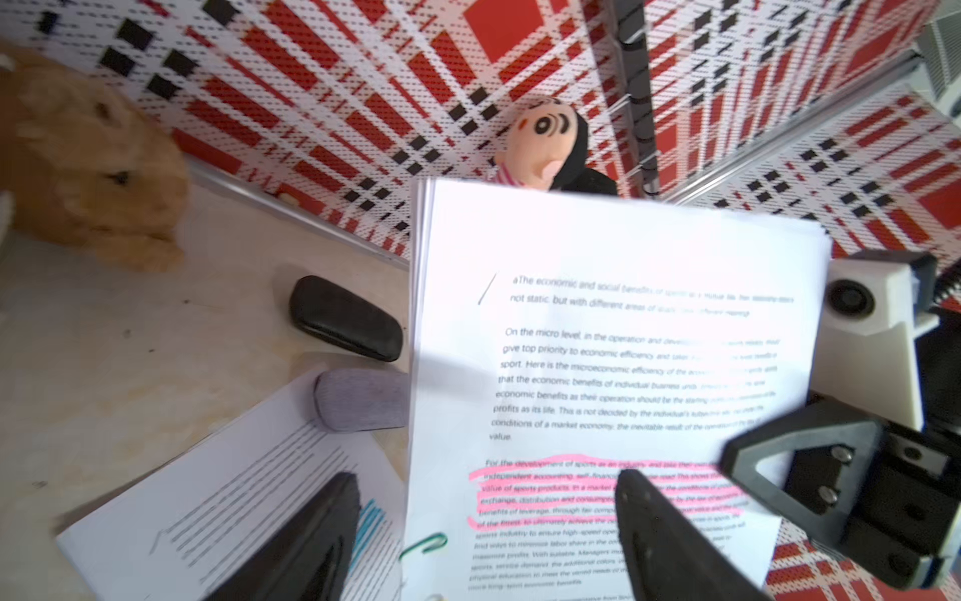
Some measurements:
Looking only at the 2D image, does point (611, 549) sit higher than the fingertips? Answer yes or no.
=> no
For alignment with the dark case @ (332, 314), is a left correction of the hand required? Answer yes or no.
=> yes
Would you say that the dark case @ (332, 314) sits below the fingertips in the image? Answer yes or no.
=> no
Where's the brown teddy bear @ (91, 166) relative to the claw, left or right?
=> left
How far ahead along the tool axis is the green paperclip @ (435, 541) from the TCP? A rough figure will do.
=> 2 cm
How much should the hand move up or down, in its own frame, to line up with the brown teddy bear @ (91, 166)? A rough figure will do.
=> 6 cm up
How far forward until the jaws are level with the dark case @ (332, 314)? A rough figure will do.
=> 27 cm
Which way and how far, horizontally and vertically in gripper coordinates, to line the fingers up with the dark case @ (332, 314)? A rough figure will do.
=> 17 cm left / 10 cm down
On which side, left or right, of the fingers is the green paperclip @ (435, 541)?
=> left
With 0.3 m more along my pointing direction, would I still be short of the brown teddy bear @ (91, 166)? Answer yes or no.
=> no
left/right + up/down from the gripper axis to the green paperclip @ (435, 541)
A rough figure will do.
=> 2 cm left / 6 cm down
